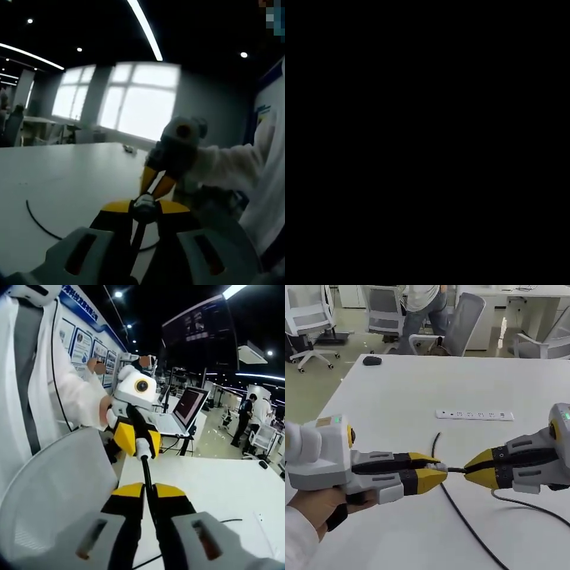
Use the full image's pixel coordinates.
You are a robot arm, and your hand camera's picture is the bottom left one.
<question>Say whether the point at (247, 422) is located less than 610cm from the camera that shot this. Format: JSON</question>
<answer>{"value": true}</answer>
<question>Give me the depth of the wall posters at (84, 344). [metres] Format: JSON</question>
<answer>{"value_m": 1.693}</answer>
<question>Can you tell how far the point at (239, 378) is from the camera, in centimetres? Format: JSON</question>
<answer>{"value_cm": 405.6}</answer>
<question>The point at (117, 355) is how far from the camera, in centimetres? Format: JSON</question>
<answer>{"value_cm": 342.9}</answer>
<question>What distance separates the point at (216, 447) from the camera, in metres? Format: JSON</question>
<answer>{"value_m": 2.571}</answer>
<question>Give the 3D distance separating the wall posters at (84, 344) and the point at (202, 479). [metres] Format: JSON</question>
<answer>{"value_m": 2.474}</answer>
